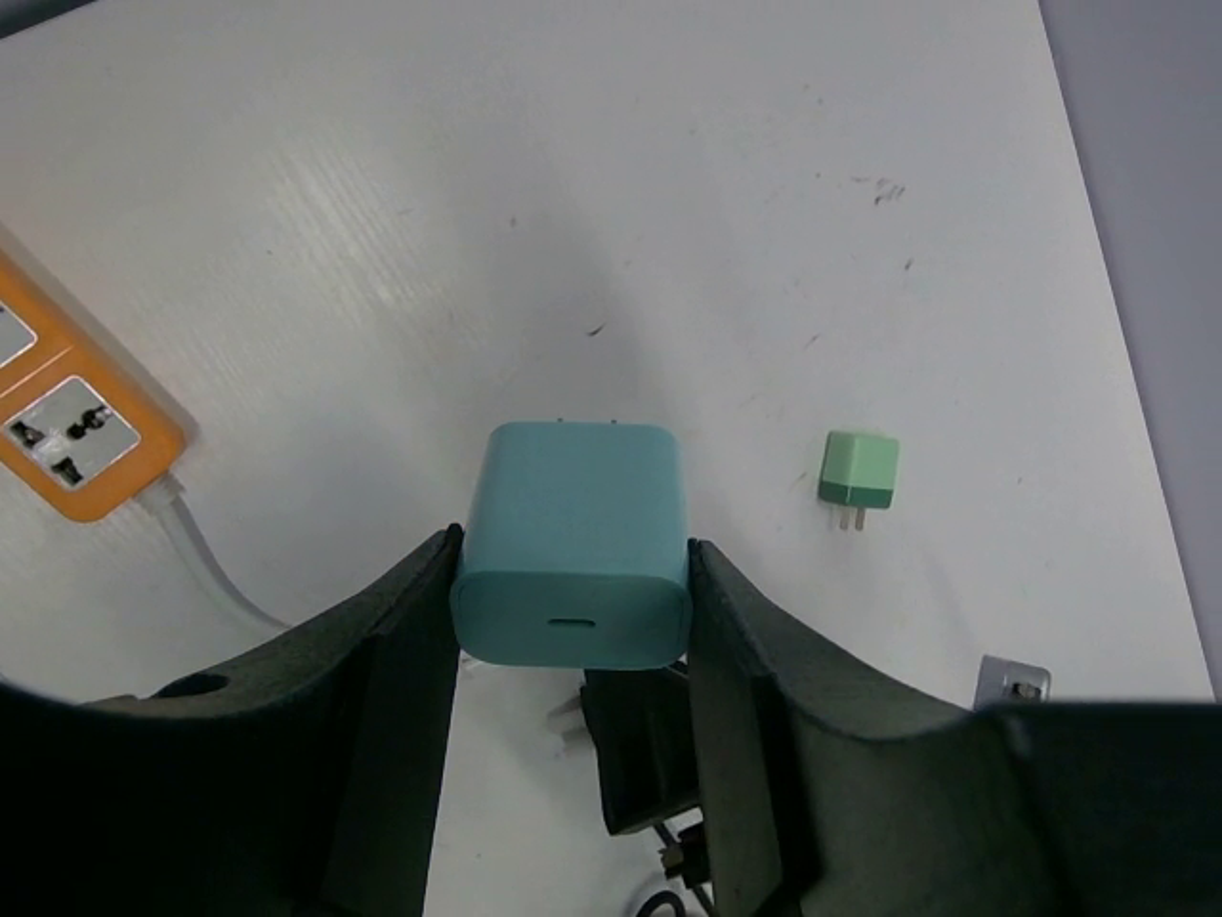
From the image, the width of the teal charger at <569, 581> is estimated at 3.8 cm.
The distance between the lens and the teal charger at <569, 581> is 12.3 cm.
